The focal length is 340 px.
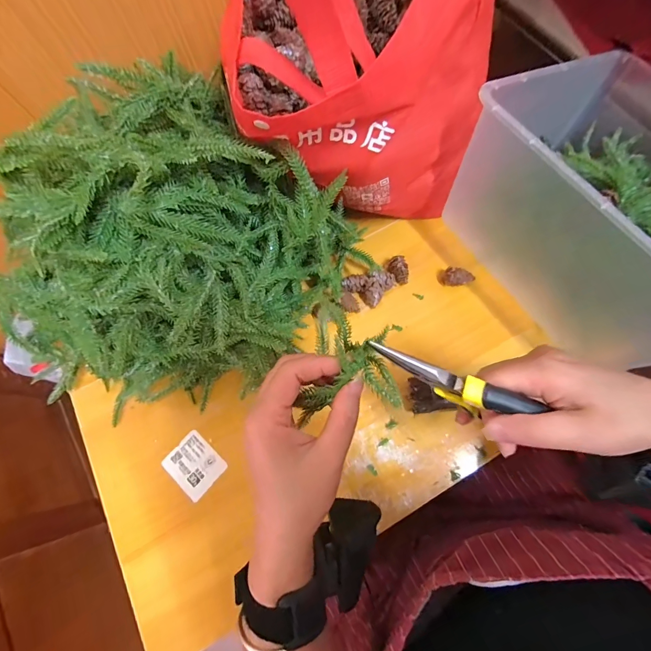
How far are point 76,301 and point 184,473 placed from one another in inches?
8.23

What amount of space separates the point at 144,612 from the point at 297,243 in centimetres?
38.1

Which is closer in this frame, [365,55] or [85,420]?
[365,55]

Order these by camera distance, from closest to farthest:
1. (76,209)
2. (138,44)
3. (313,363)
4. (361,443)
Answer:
(313,363), (76,209), (361,443), (138,44)

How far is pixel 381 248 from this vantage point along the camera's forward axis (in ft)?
1.52

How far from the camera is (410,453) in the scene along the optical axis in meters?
0.37

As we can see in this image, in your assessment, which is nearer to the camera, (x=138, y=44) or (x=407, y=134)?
(x=407, y=134)

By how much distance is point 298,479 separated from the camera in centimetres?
20.0

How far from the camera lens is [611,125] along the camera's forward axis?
1.434ft

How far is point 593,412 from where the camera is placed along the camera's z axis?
0.640 feet

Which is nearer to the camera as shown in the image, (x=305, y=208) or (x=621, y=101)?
(x=305, y=208)

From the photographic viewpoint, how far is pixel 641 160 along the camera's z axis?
16.22 inches

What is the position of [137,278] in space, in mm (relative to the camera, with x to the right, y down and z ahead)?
(-146, -37, 273)

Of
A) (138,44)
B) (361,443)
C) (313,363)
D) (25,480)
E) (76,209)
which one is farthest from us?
(25,480)

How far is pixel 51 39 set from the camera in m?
0.39

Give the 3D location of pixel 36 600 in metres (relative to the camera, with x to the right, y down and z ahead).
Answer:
(-0.426, 0.406, 0.529)

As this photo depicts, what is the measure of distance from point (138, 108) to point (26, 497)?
2.169ft

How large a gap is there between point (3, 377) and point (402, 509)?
79.6cm

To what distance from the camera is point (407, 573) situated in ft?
1.20

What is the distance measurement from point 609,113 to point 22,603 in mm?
1048

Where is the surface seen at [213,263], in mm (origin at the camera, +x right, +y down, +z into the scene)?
(-94, -52, 292)

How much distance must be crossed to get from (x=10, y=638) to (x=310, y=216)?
0.68 meters

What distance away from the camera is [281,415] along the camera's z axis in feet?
0.66
